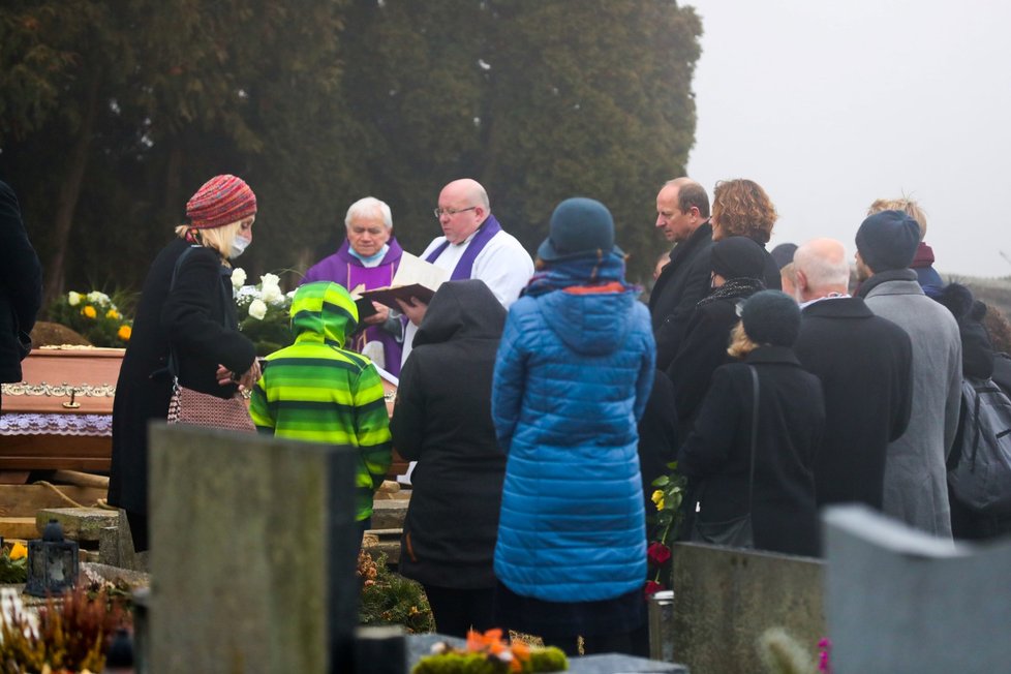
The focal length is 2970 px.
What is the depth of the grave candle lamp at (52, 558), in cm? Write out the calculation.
Edges: (52, 519), (52, 596)
True size ≈ 27.8 cm
Apparent size = 596 - 519 = 77 px
Depth = focal length * true size / apparent size = 2970 * 27.8 / 77 = 1072.3 cm
